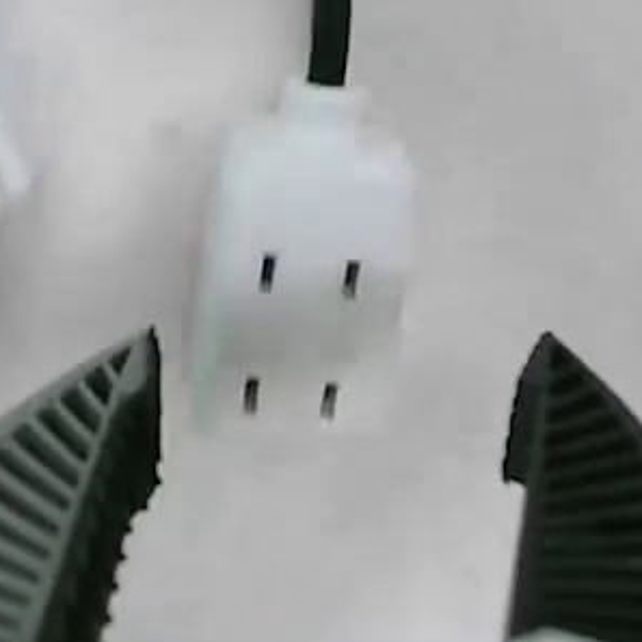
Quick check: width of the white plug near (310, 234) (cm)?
3.1 cm
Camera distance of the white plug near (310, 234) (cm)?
14.5 cm
